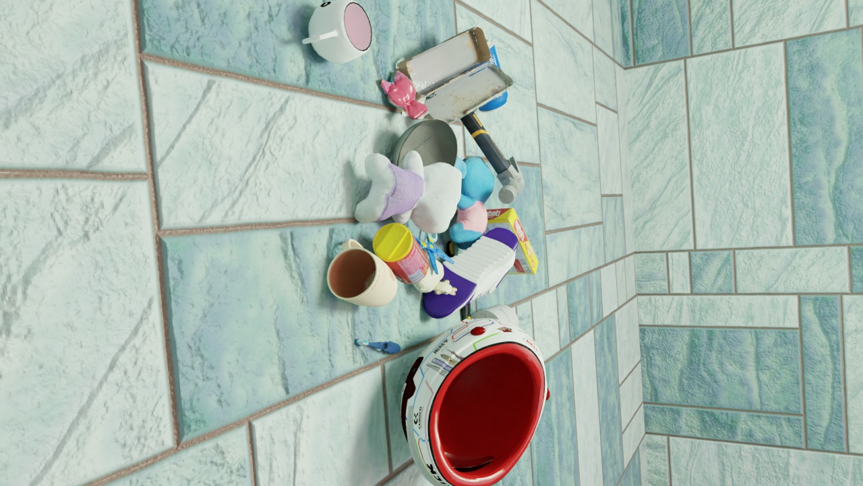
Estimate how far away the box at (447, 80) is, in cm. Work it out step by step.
Opposite edges: (415, 98), (490, 54)
Actual size ≈ 16.7 cm
Size in pixels = √((490 − 415)² + (98 − 54)²) = 87 px
Focal length ≈ 620 px
Distance = focal length × actual size ÷ size in pixels = 620 × 16.7 ÷ 87 = 119.0 cm
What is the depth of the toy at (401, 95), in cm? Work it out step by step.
Opposite edges: (395, 72), (422, 117)
Actual size ≈ 9.4 cm
Size in pixels = √((422 − 395)² + (117 − 72)²) = 52 px
Distance = focal length × actual size ÷ size in pixels = 620 × 9.4 ÷ 52 = 112.1 cm
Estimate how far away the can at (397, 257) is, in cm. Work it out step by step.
Opposite edges: (379, 229), (425, 276)
Actual size ≈ 11.1 cm
Size in pixels = √((425 − 379)² + (276 − 229)²) = 66 px
Distance = focal length × actual size ÷ size in pixels = 620 × 11.1 ÷ 66 = 104.3 cm
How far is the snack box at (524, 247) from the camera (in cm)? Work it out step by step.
Opposite edges: (495, 208), (527, 273)
Actual size ≈ 17.0 cm
Size in pixels = √((527 − 495)² + (273 − 208)²) = 72 px
Distance = focal length × actual size ÷ size in pixels = 620 × 17.0 ÷ 72 = 146.4 cm
